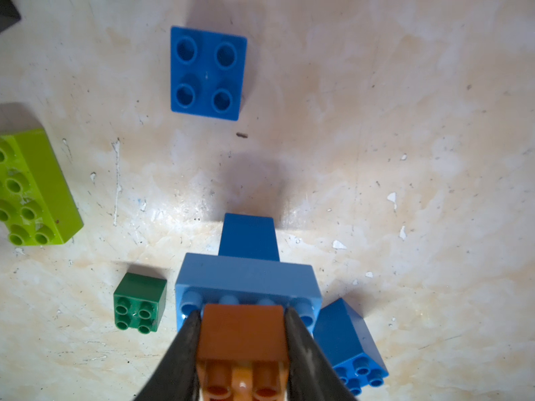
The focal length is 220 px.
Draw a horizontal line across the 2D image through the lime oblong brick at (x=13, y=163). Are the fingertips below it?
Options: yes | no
yes

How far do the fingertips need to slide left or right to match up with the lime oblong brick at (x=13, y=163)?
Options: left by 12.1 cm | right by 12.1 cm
left by 12.1 cm

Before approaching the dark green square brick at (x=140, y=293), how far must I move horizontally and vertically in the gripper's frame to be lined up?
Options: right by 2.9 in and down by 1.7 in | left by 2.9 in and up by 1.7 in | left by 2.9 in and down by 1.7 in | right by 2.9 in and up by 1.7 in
left by 2.9 in and down by 1.7 in

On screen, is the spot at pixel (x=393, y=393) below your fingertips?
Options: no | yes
yes

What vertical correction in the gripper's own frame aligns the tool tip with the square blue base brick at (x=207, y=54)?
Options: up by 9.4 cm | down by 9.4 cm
up by 9.4 cm

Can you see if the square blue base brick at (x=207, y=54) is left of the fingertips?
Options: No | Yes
Yes

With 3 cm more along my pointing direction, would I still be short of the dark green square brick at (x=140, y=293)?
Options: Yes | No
Yes

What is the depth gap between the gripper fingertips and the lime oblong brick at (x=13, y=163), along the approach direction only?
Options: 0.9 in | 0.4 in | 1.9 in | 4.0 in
1.9 in

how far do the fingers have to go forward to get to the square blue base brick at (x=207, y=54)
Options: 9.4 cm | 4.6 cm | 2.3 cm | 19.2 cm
4.6 cm

